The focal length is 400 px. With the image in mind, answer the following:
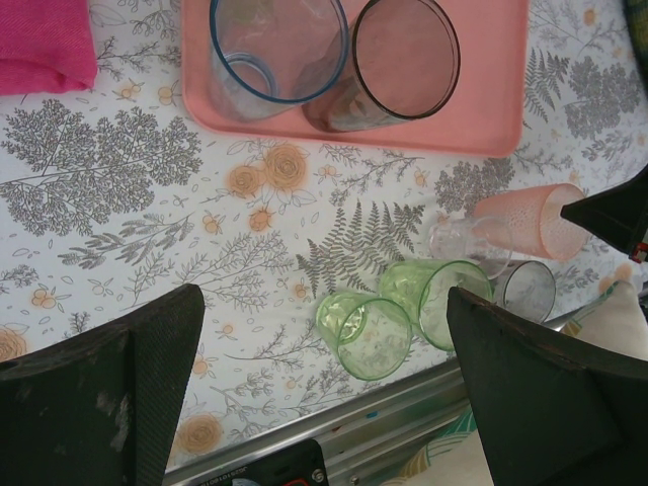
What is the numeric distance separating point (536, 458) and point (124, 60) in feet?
1.23

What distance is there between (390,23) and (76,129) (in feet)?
0.84

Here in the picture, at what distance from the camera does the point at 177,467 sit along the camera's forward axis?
1.216ft

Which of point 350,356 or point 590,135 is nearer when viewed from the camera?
point 350,356

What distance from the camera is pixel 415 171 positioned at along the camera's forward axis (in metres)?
0.43

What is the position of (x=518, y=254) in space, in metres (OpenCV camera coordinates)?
(0.245, 0.013, 0.487)

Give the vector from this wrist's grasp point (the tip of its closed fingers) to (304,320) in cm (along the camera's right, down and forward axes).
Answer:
(-1.7, 5.9, 25.3)

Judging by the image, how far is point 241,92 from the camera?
0.24 metres

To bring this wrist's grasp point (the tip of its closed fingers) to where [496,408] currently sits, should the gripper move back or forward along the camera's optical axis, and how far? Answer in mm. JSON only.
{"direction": "back", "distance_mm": 44}

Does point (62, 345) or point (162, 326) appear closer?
point (62, 345)

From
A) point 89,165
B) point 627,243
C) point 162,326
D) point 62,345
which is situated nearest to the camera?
point 62,345

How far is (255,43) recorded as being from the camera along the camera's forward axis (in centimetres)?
33.1

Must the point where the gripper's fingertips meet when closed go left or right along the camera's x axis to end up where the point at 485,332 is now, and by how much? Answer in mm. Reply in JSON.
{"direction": "right", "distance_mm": 46}

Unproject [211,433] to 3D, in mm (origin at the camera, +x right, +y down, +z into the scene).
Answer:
(-105, 182, 378)

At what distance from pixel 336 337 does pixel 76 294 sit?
0.723 feet

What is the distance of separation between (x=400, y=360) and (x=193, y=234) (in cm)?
21.7

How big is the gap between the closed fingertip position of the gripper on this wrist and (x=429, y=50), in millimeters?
220

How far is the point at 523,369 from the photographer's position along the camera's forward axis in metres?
0.09

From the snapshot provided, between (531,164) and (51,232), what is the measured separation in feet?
1.71

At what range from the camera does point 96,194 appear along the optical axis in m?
0.33

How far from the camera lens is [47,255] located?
316 mm

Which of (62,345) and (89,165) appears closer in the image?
(62,345)

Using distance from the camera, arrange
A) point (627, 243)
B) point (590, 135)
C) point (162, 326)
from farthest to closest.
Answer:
point (590, 135), point (627, 243), point (162, 326)

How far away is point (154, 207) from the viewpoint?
0.34 metres

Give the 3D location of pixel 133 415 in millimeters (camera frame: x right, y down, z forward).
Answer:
(-46, 42, 96)

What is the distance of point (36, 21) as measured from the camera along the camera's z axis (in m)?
0.27

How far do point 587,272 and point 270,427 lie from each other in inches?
18.67
